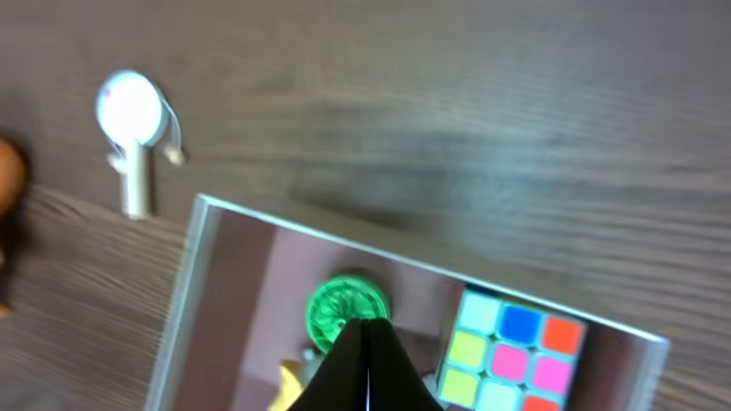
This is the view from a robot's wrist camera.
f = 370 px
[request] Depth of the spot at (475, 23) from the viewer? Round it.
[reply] It's about 23 cm away.
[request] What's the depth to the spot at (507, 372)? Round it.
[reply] Maybe 18 cm.
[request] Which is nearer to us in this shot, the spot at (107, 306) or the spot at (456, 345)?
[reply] the spot at (456, 345)
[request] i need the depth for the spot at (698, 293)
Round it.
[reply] Close to 21 cm.
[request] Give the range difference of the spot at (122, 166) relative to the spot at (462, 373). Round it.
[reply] The spot at (122, 166) sits 9 cm further back.
